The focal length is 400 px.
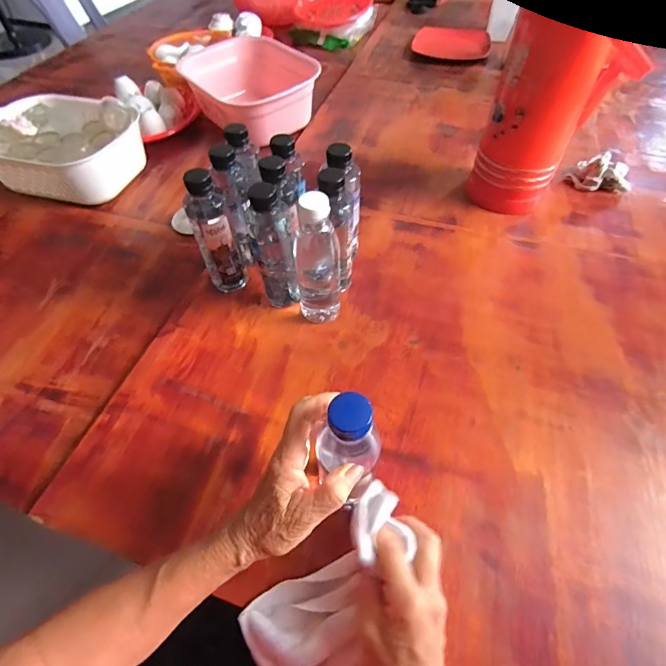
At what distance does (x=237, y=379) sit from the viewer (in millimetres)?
496

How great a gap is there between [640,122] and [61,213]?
1.188 metres

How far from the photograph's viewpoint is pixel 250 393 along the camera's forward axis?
1.593 feet

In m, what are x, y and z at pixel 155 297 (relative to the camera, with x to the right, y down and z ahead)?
(-0.271, -0.054, 0.605)

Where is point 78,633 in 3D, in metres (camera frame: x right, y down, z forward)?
(-0.177, 0.209, 0.276)

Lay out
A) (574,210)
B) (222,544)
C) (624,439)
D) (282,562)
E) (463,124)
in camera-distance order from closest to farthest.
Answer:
(222,544), (282,562), (624,439), (574,210), (463,124)

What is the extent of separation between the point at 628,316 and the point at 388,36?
3.565ft

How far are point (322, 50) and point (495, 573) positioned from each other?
129.3 centimetres

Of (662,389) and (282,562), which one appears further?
(662,389)

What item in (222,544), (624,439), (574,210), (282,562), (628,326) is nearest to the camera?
(222,544)

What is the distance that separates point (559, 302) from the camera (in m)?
0.567

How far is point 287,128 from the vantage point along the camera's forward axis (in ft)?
2.724

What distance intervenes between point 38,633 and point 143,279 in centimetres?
47.1

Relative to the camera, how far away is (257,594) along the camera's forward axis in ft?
1.204

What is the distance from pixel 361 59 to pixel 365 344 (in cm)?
93.3

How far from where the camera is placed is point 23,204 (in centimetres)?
76.8

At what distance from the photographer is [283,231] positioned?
19.02 inches

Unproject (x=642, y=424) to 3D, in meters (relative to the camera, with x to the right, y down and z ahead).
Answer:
(0.355, 0.105, 0.455)

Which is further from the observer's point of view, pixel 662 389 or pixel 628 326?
pixel 628 326

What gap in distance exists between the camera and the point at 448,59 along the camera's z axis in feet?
3.423

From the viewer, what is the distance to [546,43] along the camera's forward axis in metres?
0.518

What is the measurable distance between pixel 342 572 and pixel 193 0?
195.6 cm

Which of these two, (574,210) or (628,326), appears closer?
(628,326)
